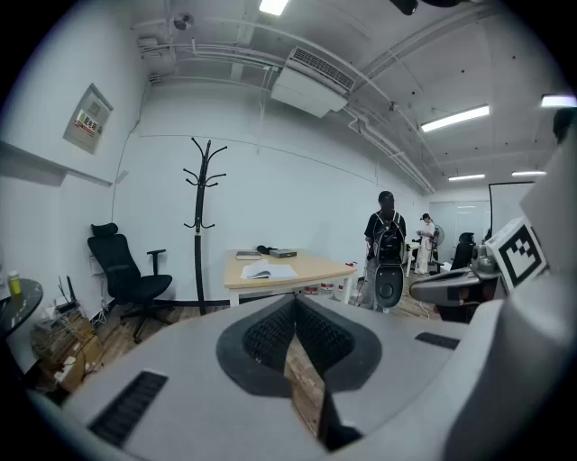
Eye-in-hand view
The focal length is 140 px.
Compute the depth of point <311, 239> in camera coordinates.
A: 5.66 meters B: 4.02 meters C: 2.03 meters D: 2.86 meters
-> C
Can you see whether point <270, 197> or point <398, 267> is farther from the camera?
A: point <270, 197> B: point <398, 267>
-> A
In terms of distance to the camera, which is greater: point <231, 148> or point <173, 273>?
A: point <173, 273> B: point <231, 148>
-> B
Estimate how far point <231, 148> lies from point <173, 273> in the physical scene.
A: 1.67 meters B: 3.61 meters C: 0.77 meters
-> A
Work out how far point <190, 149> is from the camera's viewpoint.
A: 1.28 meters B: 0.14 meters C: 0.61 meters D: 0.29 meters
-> A
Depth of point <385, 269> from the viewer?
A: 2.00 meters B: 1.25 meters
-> B
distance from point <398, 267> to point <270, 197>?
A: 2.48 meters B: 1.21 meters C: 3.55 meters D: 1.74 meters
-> D
